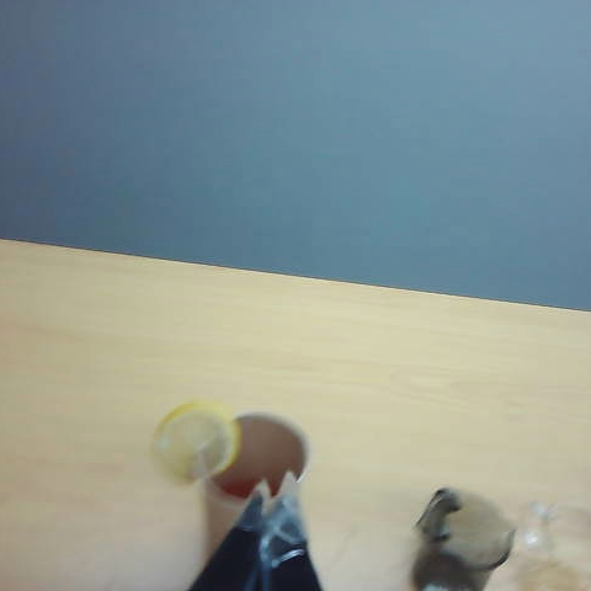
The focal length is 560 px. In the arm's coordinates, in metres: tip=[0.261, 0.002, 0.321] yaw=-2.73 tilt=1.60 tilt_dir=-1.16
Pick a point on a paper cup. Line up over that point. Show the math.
Paper cup: at (248, 473)
Where the gripper would land: below the picture
Error right in the picture: about -0.027 m
Error up in the picture: about 0.233 m
Picture right, in the arm's axes = (cos(yaw), sin(yaw)) = (cos(-2.73), sin(-2.73)) = (-0.916, -0.400)
Picture up, in the arm's axes = (-sin(yaw), cos(yaw)) = (0.400, -0.916)
Move = error right * picture right + error up * picture up = -0.027 * (-0.916, -0.400) + 0.233 * (0.400, -0.916) = (0.118, -0.203) m
Goal = tip + move = (0.261, 0.002) + (0.118, -0.203) = (0.379, -0.201) m
Length of the move = sqrt(0.118^2 + (-0.203)^2) = 0.235 m
Lined up to begin with (within 0.02 m)? 0.235 >= 0.02, so no
